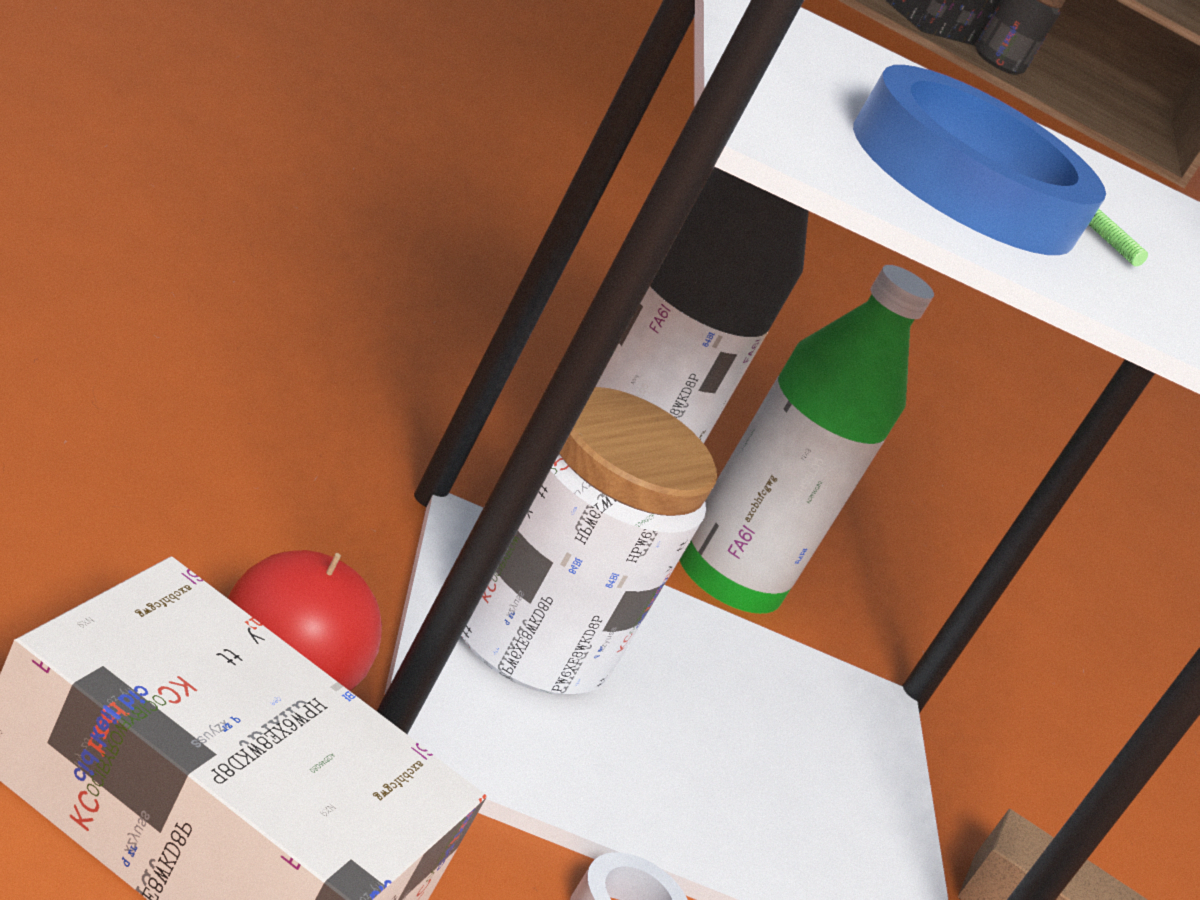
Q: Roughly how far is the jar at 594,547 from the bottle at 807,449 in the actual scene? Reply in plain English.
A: Straight line: 0.199 m.
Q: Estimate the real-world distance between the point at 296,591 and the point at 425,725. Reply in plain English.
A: They're about 0.094 m apart.
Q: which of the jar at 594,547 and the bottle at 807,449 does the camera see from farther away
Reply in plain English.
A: The bottle lies farther out.
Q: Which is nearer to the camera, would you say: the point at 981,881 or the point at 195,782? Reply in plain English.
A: the point at 195,782
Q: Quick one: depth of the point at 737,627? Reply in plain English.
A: Approximately 1.091 m.
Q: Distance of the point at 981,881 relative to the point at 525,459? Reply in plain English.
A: That's roughly 0.352 m.
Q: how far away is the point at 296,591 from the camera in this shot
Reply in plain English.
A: The camera is 0.853 m from the point at 296,591.
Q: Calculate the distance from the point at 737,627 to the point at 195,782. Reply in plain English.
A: Roughly 0.419 m.
